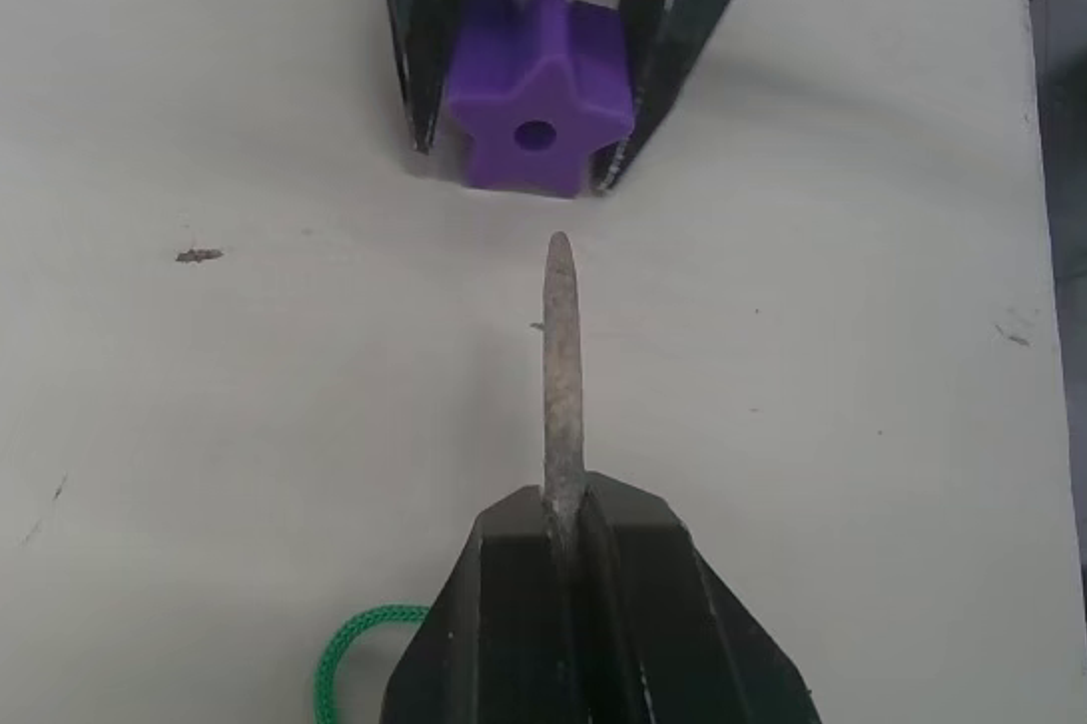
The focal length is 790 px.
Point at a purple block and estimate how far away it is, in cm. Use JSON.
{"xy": [539, 82], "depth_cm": 12.6}
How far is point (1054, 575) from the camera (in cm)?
13.7
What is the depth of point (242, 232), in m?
0.139
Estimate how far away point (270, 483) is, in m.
0.122
